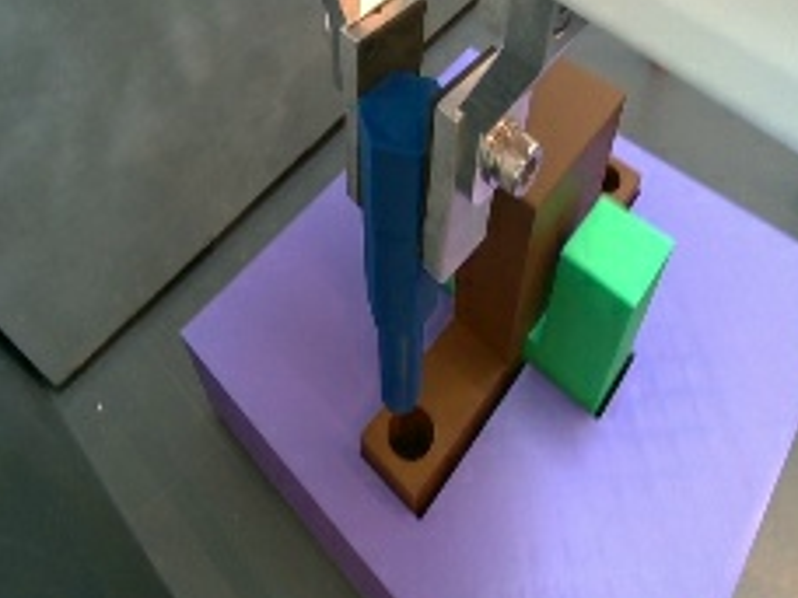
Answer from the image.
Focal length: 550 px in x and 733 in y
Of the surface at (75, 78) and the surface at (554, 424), the surface at (554, 424) is lower.
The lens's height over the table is 25.9 centimeters.
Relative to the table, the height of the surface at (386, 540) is 5.3 centimeters.
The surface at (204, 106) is 5.0 centimeters above the table.
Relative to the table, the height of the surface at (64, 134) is 7.1 centimeters.
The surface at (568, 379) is 6.0 centimeters above the table.
